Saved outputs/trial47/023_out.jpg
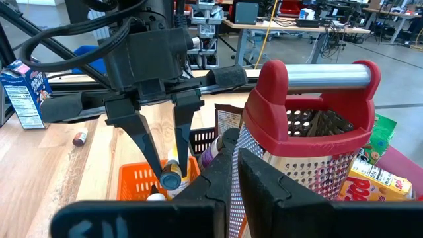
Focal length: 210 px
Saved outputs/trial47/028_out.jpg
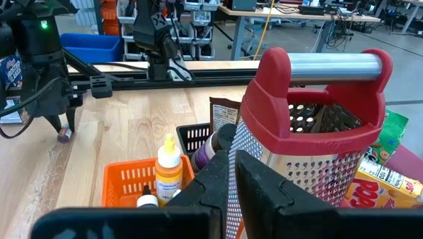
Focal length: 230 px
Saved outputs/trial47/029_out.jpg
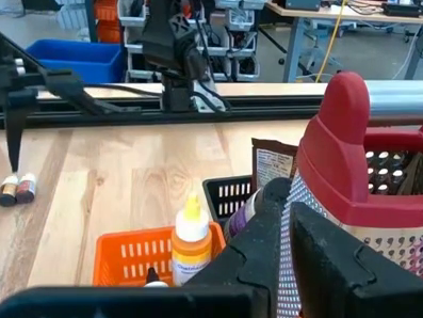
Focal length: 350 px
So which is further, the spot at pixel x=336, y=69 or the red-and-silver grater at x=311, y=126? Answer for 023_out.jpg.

the red-and-silver grater at x=311, y=126

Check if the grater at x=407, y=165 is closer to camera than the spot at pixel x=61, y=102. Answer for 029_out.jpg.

yes

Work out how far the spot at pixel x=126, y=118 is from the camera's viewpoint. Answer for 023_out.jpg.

19.0 centimeters

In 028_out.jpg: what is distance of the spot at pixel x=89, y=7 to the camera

217.9 centimeters

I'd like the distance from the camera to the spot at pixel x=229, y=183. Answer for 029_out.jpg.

40.6 centimeters

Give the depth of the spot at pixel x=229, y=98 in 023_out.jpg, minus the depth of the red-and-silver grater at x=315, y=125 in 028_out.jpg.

35.8 centimeters

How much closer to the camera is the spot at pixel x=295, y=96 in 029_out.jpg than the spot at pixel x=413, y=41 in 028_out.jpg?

434.1 centimeters

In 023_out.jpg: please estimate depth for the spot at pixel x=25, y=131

43.6 centimeters

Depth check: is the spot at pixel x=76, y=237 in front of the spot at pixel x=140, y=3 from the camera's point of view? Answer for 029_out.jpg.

yes

